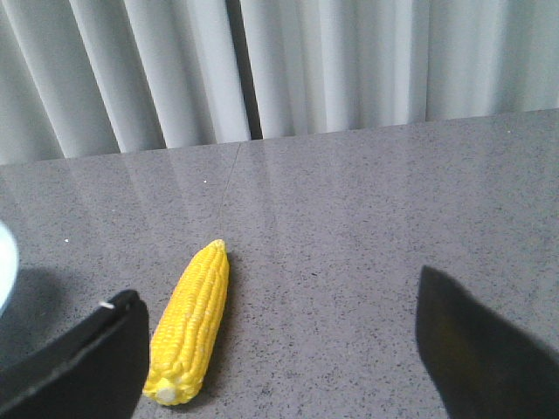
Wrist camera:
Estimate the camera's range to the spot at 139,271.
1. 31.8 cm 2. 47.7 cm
2. 47.7 cm
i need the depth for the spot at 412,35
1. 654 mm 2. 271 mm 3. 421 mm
1. 654 mm
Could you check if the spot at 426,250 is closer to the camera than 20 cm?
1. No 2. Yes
1. No
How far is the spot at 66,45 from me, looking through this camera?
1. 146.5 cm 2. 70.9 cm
2. 70.9 cm
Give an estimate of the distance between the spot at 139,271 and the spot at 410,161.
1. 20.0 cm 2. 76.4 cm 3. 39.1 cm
3. 39.1 cm
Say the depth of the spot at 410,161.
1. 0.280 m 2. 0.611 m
2. 0.611 m
